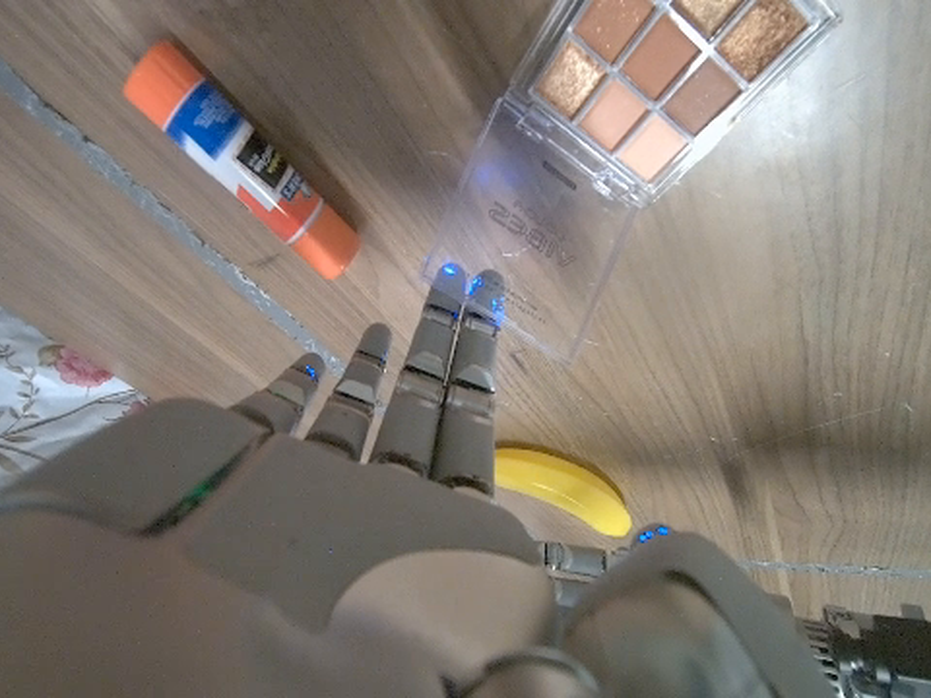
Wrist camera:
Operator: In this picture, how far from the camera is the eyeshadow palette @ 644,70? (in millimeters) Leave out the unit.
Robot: 146
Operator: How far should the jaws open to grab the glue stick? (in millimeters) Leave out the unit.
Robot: 24
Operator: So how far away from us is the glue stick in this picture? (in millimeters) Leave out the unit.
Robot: 170
